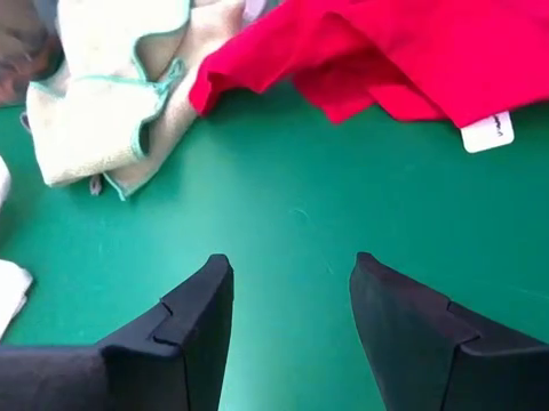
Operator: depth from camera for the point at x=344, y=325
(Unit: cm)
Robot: 23.5 centimetres
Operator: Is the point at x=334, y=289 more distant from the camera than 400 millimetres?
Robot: no
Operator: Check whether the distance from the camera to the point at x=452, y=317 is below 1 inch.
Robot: no
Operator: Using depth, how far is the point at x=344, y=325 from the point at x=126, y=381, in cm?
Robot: 21.4 centimetres
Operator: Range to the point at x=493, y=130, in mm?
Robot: 272 millimetres
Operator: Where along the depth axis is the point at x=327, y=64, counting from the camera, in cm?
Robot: 31.7 centimetres
